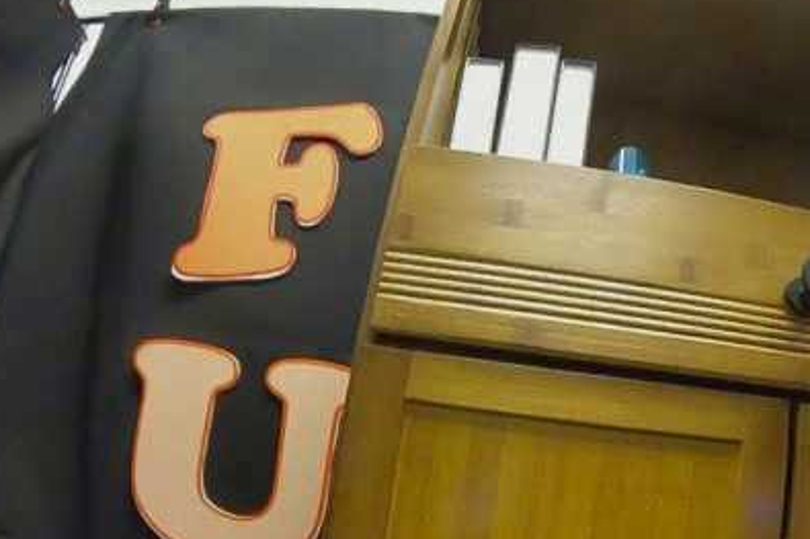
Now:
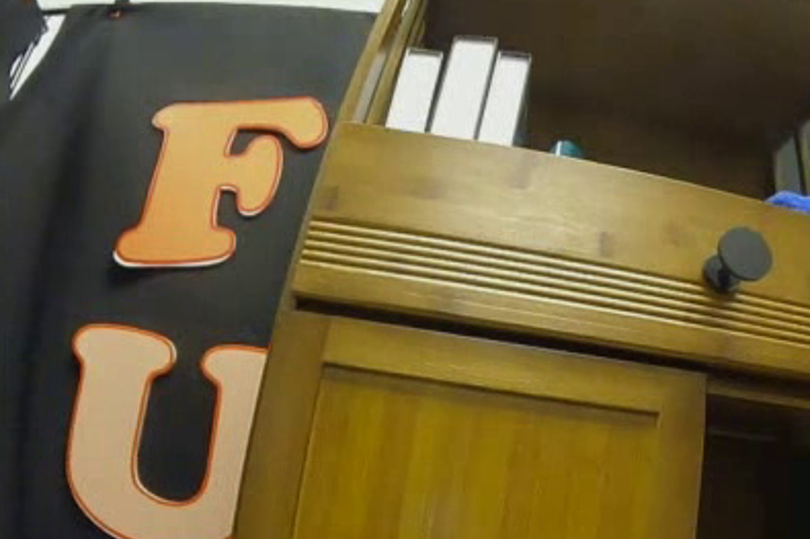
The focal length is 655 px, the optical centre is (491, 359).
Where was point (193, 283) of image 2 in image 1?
[254, 297]
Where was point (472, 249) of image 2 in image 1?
[553, 278]
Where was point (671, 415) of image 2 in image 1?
[754, 442]
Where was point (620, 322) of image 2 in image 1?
[703, 350]
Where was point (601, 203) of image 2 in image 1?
[681, 226]
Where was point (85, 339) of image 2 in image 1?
[145, 354]
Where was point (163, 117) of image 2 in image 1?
[213, 126]
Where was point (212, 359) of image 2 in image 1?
[276, 373]
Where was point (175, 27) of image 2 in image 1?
[219, 33]
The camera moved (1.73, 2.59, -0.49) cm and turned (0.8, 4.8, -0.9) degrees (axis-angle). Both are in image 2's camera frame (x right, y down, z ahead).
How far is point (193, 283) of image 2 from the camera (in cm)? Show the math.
In image 1: (254, 297)
Lens distortion: too large to triangulate
Depth ≈ 80.6 cm
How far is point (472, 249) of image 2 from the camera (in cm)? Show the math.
In image 1: (553, 278)
Lens distortion: too large to triangulate
Depth ≈ 40.1 cm
